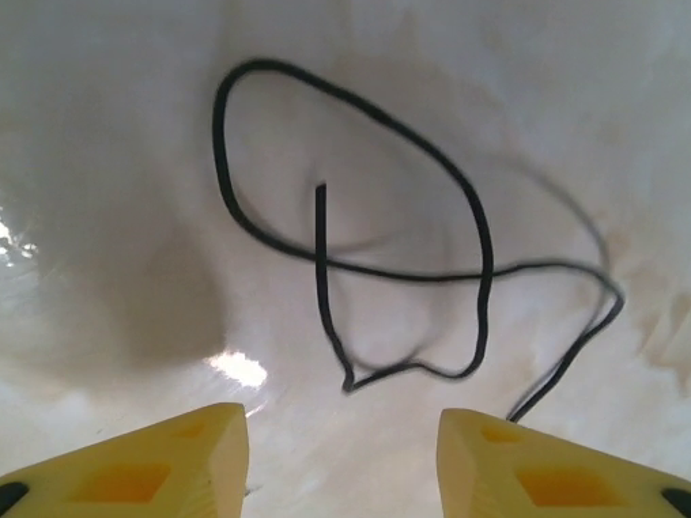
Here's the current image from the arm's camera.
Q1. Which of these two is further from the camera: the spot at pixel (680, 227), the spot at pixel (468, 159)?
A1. spot at pixel (680, 227)

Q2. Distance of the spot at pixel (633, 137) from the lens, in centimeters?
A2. 10.9

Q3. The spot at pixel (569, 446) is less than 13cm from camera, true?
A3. Yep

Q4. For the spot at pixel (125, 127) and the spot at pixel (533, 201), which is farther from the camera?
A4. spot at pixel (533, 201)

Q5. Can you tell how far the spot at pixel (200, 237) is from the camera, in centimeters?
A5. 9.0

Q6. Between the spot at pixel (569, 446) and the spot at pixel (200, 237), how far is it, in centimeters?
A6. 6.5

